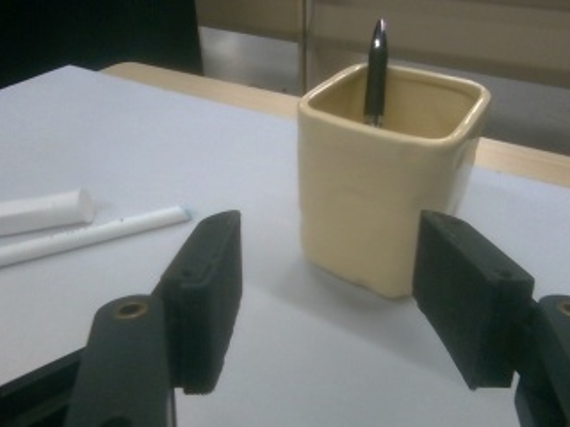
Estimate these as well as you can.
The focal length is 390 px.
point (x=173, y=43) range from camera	133.2 centimeters
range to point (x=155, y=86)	55.7 centimeters
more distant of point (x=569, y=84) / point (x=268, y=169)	point (x=569, y=84)
